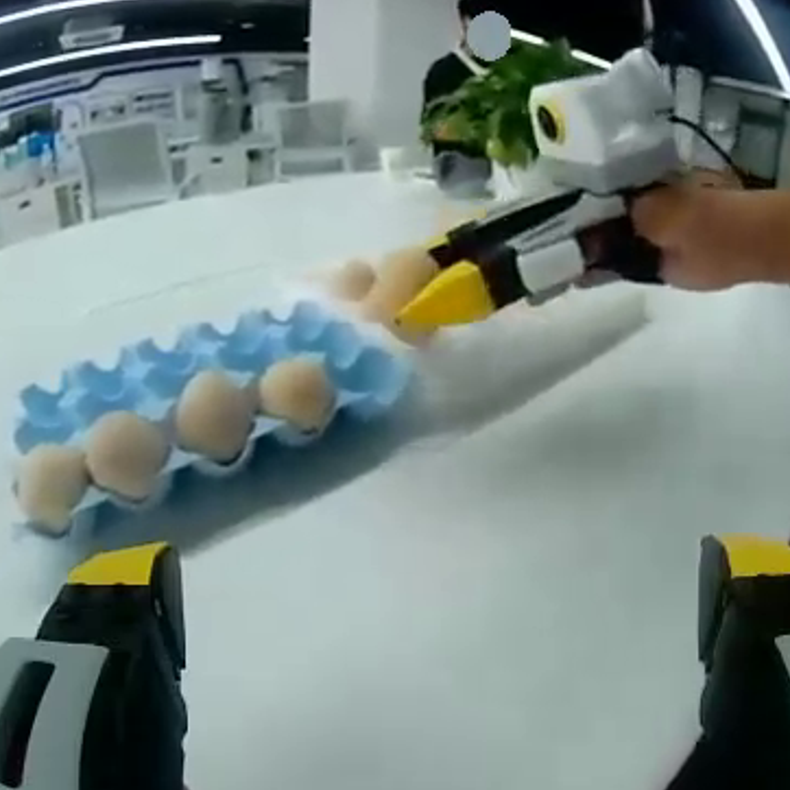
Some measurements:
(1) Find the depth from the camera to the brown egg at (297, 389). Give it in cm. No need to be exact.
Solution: Approximately 22 cm.
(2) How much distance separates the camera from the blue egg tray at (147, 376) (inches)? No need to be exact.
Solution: About 9 in.
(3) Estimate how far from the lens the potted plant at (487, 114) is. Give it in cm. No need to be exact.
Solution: Maybe 79 cm.
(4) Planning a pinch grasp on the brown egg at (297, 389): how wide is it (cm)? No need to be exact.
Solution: About 4 cm.
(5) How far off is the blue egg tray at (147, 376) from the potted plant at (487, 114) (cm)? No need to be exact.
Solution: I get 75 cm.
